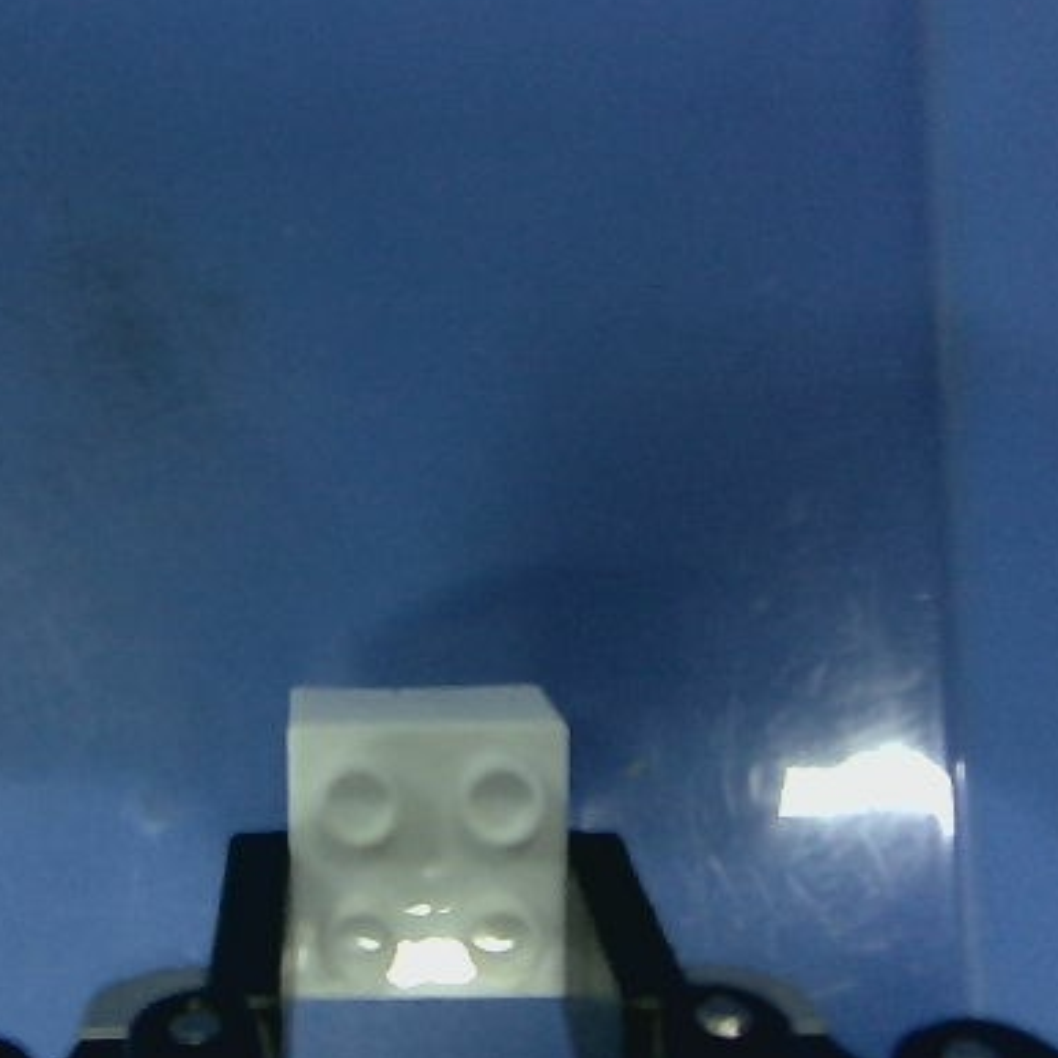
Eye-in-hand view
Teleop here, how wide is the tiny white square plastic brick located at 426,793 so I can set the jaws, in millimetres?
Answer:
32 millimetres
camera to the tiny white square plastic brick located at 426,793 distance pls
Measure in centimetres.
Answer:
14.8 centimetres
